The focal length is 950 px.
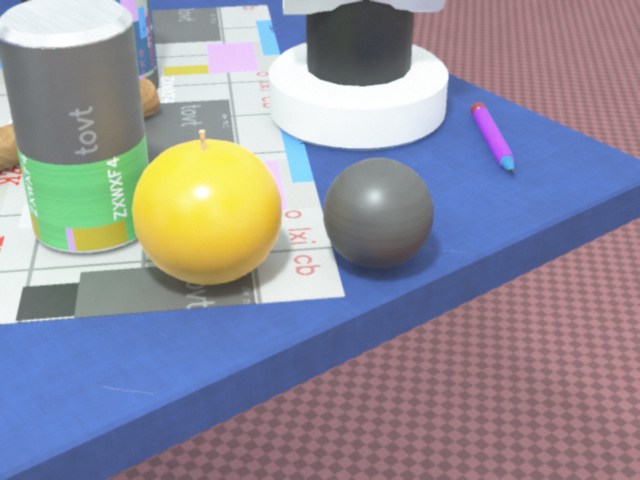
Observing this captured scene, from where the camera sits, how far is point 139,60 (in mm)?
661

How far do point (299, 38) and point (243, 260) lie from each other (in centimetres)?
36.7

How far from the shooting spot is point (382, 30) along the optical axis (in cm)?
59.0

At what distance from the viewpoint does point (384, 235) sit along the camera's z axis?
460 mm

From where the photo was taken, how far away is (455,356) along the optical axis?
1384 mm

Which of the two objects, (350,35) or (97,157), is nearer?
(97,157)

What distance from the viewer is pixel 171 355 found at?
436mm

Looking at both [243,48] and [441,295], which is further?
[243,48]

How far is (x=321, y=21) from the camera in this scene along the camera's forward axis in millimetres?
594

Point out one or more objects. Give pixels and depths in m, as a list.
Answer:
- can [76, 119]: 0.460 m
- pen [493, 137]: 0.603 m

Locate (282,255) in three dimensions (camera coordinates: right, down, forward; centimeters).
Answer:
(-2.0, 0.8, 50.5)

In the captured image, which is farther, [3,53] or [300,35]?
[300,35]

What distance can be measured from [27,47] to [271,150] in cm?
20.0

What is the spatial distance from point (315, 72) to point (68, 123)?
20.4 cm

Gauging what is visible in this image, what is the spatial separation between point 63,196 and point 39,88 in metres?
0.059

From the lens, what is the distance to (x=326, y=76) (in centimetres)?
61.1

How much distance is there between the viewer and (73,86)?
0.451 m

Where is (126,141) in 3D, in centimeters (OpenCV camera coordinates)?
(-9.8, -5.0, 48.2)
